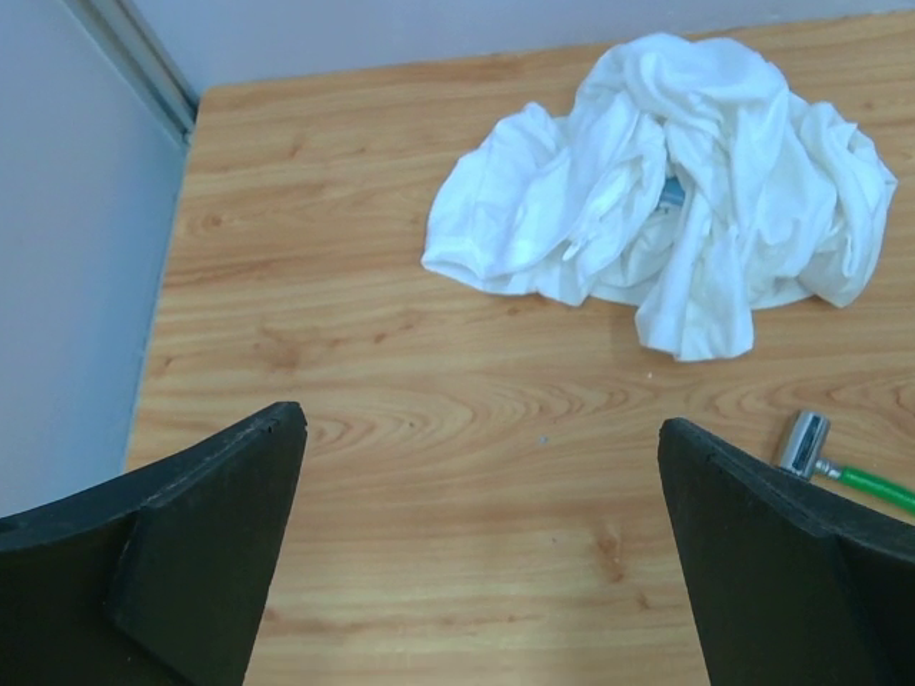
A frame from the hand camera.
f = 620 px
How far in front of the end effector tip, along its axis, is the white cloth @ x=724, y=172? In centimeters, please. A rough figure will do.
24
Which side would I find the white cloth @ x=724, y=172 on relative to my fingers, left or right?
right
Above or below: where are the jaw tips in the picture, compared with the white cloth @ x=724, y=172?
below
